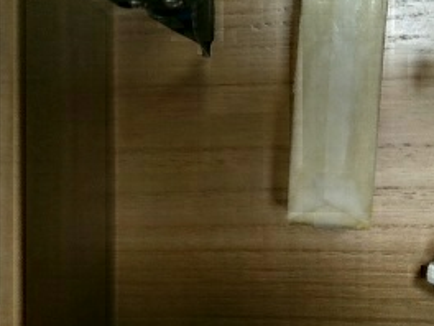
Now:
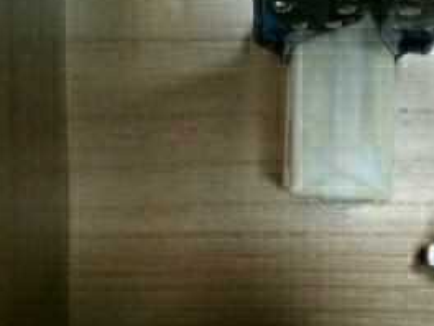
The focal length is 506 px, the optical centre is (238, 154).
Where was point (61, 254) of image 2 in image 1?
[109, 266]
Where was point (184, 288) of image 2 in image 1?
[213, 297]
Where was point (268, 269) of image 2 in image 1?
[286, 281]
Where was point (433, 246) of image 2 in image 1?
[432, 265]
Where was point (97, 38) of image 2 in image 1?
[140, 81]
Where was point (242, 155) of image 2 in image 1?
[263, 182]
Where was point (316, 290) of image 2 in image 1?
[328, 301]
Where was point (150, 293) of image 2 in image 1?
[183, 301]
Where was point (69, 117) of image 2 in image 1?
[116, 148]
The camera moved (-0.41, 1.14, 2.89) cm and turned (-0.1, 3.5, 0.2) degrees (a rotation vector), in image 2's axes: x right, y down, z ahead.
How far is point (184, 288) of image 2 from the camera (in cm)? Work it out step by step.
Same point in image 1: (213, 297)
Lens distortion: small
With the camera's turn undone = (213, 297) rotated by (0.1, -3.5, -0.2) degrees = (182, 297)
Disparity in y = 297 - 288 = 9 px, too small to triangulate
Estimated depth: about 19.6 cm
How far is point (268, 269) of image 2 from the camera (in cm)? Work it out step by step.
Same point in image 1: (286, 281)
Lens distortion: small
With the camera's turn undone = (286, 281) rotated by (0.1, -3.5, -0.2) degrees = (255, 279)
Disparity in x = 255 - 268 = -13 px
Pixels from centre = 255 - 238 = 17 px
Depth = (focal length * move right - pixels from centre * move ahead) / disparity = (506 * (-0.41) - 17 * 2.89) / (-13) = (-207.46 - 49.13) / (-13) = -256.59 / (-13) = 19.7 cm
